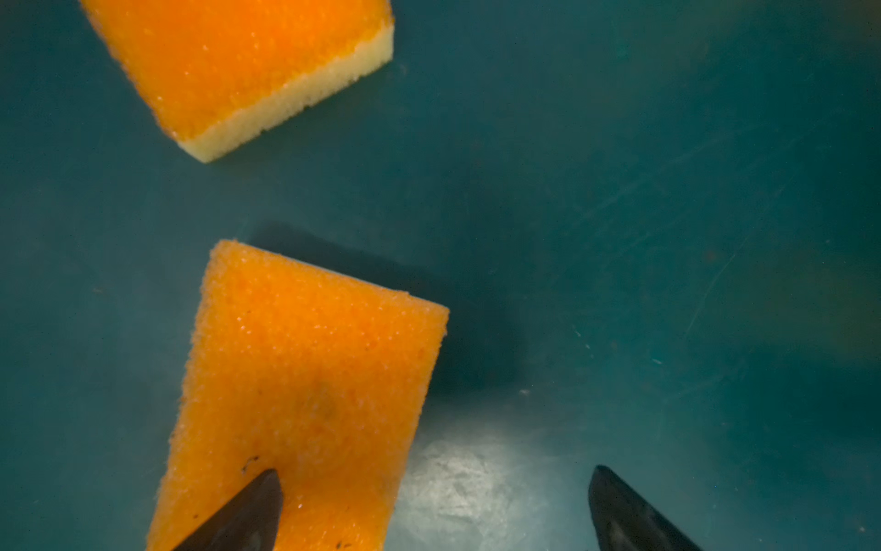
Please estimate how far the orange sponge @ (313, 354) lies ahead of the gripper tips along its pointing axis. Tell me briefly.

The approach depth from the fingertips to the orange sponge @ (313, 354) is about 1.3cm.

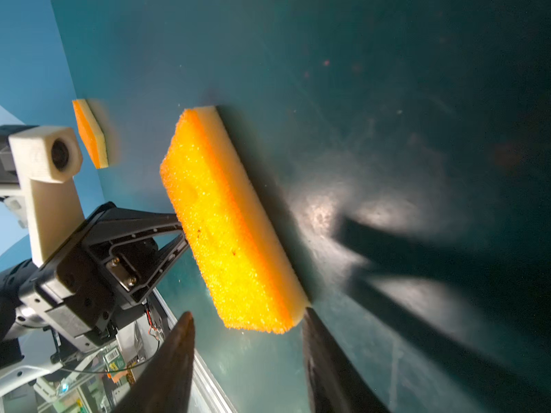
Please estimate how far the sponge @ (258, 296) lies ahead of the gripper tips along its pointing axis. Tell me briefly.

The approach depth from the fingertips to the sponge @ (258, 296) is about 2.0cm.

